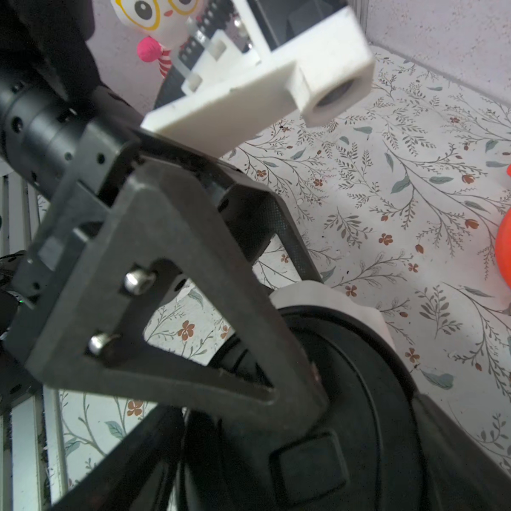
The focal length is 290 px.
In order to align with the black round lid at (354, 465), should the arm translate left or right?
Going by the photo, right.
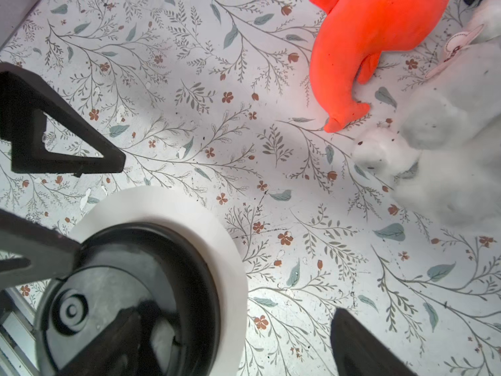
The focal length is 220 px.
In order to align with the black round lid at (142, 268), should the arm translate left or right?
Going by the photo, left.
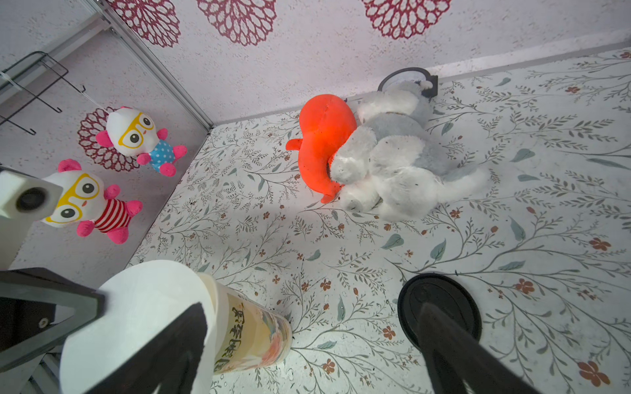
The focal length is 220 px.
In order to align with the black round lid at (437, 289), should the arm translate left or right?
Going by the photo, right.
